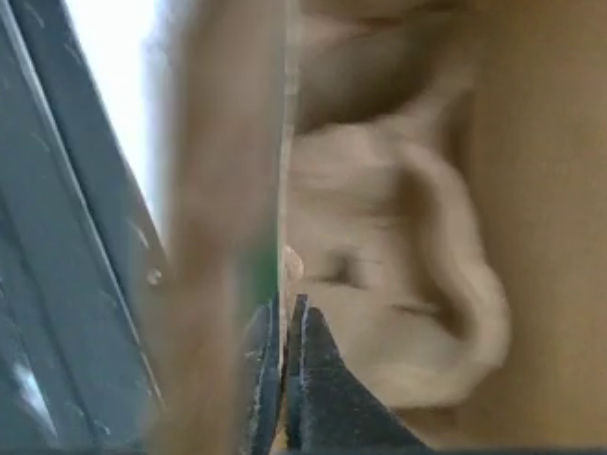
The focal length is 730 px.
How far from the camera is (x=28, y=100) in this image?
438 millimetres

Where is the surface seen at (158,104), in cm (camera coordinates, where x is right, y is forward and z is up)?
(-8.7, 43.7, 7.4)

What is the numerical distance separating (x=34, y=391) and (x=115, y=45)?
0.211 meters

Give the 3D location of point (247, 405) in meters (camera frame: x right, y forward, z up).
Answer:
(-0.007, 0.092, -0.023)

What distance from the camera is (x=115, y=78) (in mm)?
438

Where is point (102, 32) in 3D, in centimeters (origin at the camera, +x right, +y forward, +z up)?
(-12.1, 43.9, 11.8)

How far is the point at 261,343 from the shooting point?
11.9 centimetres

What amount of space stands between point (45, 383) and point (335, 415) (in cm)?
38.4

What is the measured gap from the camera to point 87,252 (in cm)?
43.6

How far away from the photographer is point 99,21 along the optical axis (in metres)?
0.439

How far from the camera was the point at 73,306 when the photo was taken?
43.5 centimetres

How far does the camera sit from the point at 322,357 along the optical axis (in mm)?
111

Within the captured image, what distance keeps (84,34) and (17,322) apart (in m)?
0.177

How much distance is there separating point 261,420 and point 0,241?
0.389 m

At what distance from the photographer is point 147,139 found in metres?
0.438

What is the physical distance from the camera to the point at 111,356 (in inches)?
17.13

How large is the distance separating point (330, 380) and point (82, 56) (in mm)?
385
